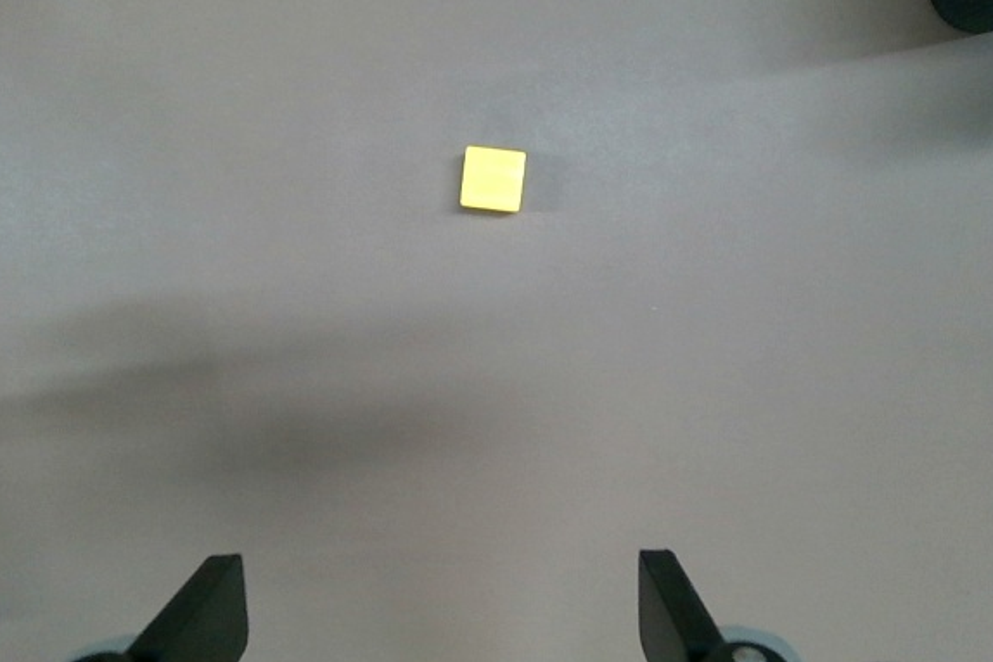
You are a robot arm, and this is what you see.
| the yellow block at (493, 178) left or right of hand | right |
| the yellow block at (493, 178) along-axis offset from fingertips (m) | 0.416 |
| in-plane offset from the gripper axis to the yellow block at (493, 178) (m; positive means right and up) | [0.021, 0.132] |
